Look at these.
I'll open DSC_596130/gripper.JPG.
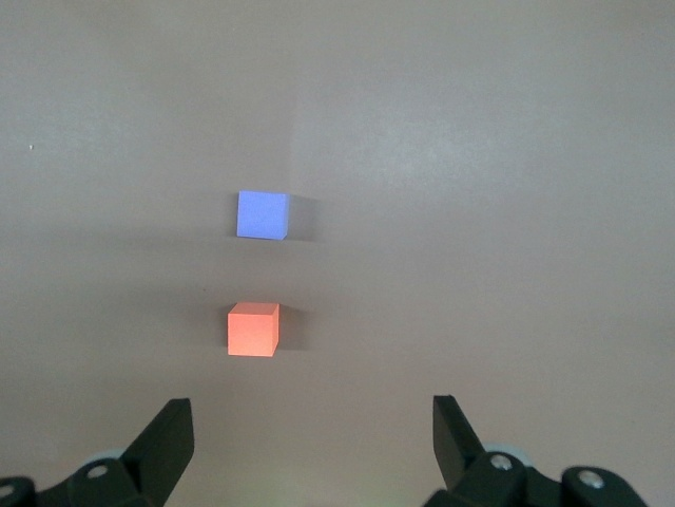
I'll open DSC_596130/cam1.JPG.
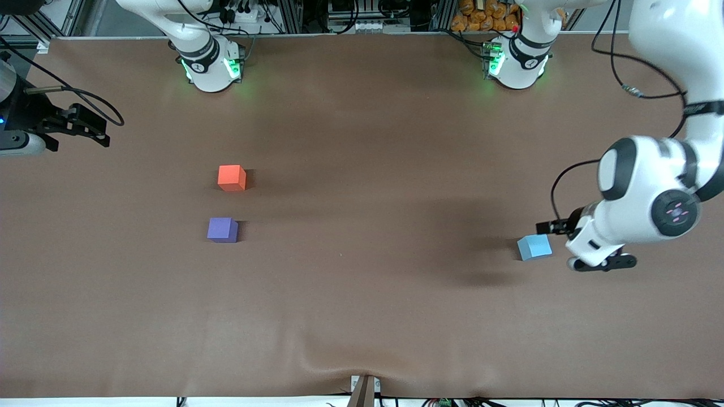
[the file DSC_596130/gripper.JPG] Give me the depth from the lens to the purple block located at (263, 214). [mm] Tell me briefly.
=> I'd say 528 mm.
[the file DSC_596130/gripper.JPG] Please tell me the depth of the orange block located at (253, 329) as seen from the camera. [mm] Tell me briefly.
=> It's roughly 560 mm from the lens.
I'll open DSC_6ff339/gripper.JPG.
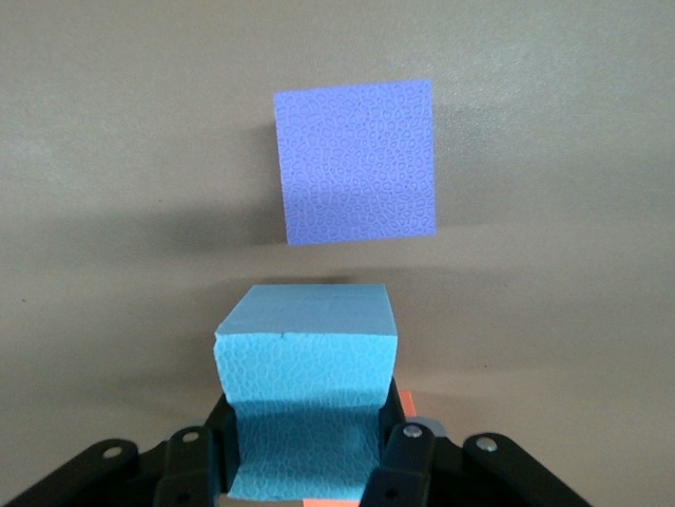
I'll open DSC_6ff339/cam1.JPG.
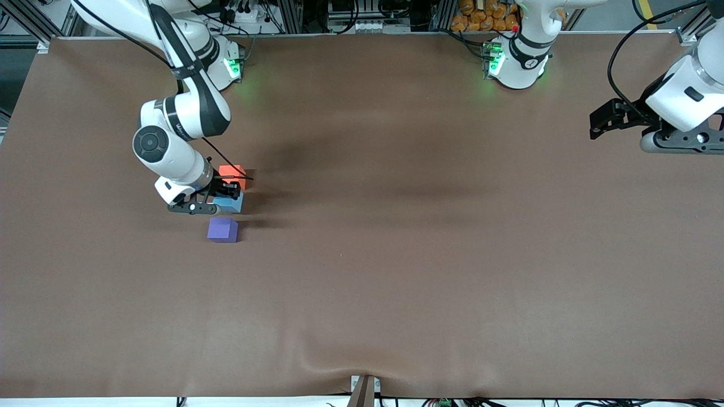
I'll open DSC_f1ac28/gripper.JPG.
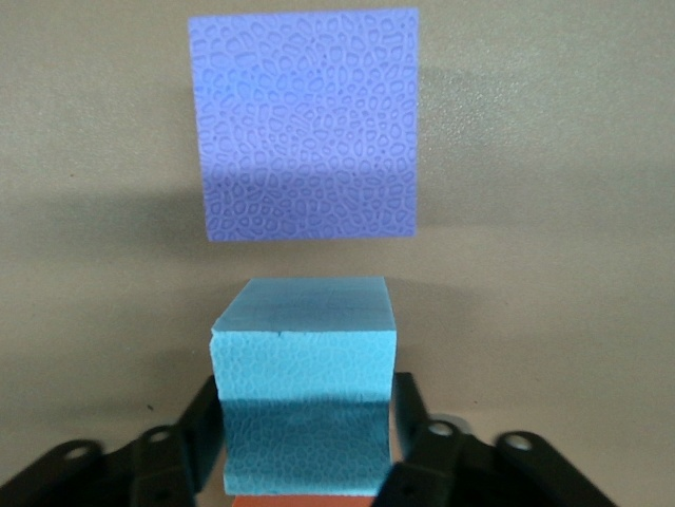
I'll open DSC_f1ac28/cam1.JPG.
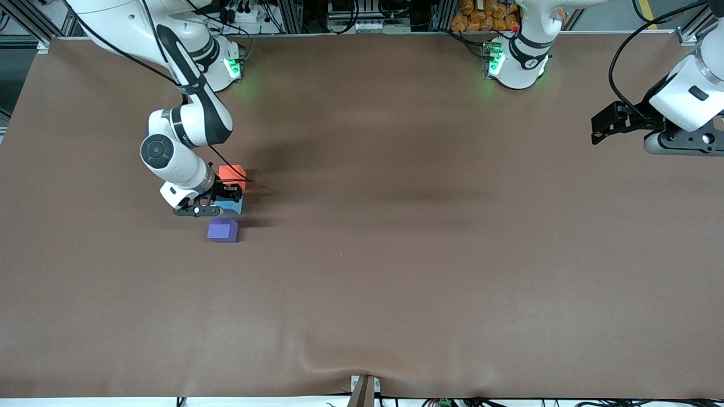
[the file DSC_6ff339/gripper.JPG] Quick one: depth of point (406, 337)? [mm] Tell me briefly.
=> It's roughly 228 mm from the lens.
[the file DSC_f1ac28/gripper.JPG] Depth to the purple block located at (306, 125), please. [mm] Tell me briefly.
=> That's 102 mm.
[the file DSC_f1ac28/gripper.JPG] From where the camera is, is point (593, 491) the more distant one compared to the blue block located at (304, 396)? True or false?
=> false
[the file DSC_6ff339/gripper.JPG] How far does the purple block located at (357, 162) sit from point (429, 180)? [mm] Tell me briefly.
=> Roughly 27 mm.
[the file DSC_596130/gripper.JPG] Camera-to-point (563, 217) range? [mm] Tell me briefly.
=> Somewhere near 589 mm.
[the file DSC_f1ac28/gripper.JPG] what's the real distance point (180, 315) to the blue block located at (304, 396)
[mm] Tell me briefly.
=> Best guess: 80 mm.
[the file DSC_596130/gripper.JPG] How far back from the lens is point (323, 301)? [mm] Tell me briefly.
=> Estimated at 611 mm.
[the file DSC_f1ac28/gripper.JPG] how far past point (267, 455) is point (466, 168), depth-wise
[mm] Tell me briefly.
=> Close to 29 mm.
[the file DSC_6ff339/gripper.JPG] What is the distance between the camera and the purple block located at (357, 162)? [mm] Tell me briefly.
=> I'd estimate 149 mm.
